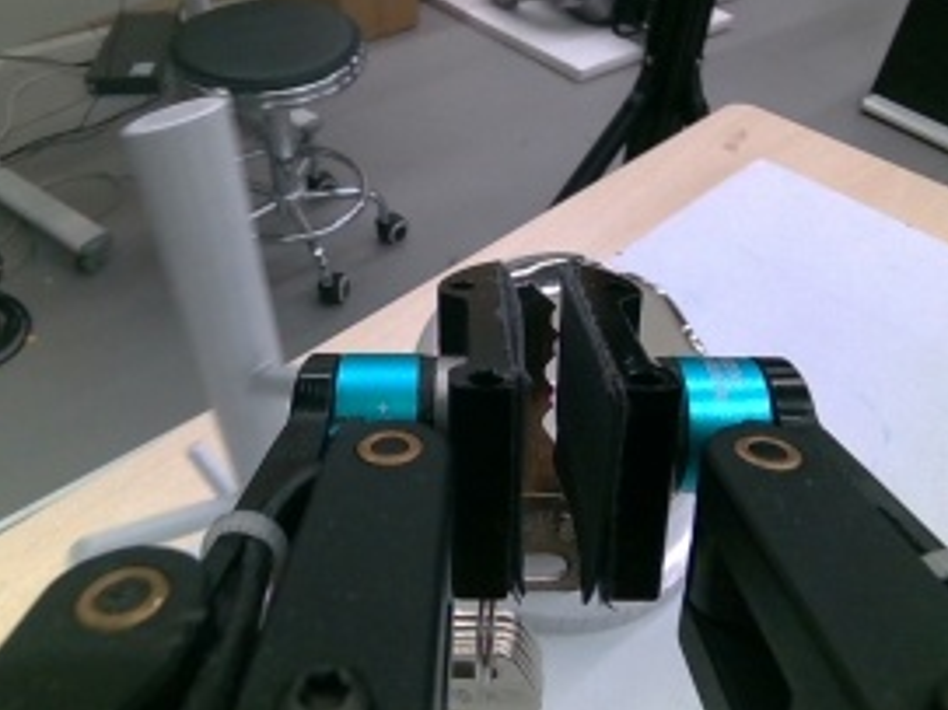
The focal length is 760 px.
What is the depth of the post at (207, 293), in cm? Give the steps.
Actual span ~ 2.0 cm
Opposite edges: (176, 303), (262, 276)
Span in pixels = sqrt((262 - 176)**2 + (303 - 276)**2) = 90 px
Depth = focal length * actual span / span in pixels = 760 * 2.0 / 90 = 16.9 cm
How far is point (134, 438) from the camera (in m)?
1.17
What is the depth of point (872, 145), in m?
1.89
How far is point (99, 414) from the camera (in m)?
1.20
